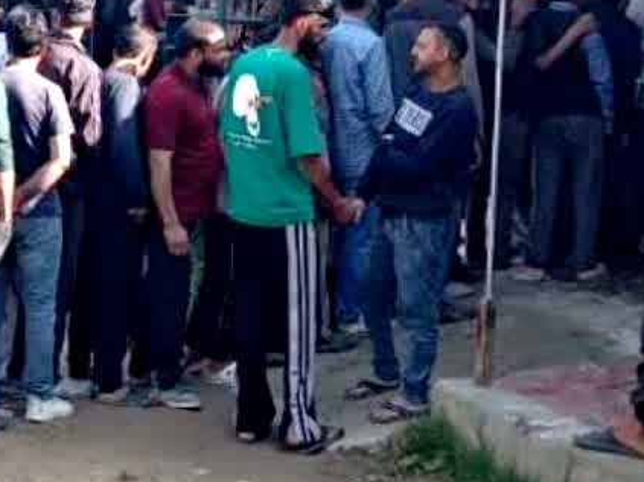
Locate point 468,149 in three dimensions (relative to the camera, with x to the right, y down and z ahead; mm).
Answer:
(600, -383, 6509)

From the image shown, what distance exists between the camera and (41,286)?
20.8ft

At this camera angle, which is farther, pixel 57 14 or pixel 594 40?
pixel 594 40

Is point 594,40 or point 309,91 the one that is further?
point 594,40

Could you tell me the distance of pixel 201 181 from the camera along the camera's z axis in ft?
21.8

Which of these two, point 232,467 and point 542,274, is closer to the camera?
point 232,467

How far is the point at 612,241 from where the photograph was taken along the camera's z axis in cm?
892

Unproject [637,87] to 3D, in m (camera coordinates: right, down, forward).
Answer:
(1.70, -0.85, 8.68)

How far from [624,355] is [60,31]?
2959 mm

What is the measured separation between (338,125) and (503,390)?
1.50 metres

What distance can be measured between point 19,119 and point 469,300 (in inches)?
117

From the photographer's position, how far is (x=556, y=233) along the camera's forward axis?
8.68m

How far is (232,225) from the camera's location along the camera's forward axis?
6.34 metres

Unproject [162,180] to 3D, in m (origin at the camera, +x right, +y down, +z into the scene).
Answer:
(-0.67, -0.25, 6.45)

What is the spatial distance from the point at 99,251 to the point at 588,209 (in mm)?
2975

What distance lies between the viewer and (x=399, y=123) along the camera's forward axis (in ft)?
21.4

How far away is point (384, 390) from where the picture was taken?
22.8 feet

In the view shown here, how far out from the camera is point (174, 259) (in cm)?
663

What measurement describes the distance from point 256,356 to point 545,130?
9.22ft

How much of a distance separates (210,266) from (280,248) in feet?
3.01

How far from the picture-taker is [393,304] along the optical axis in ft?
23.7
